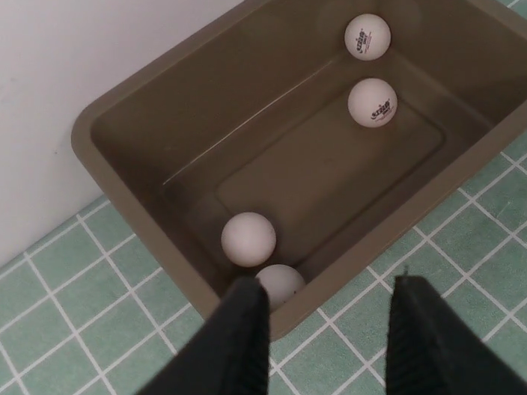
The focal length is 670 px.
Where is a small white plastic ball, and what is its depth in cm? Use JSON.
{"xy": [367, 30], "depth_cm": 57.8}
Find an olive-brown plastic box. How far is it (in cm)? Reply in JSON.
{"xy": [221, 136], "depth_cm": 57.4}
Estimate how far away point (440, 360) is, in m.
0.087
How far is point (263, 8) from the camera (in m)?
0.521
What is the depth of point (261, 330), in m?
0.100
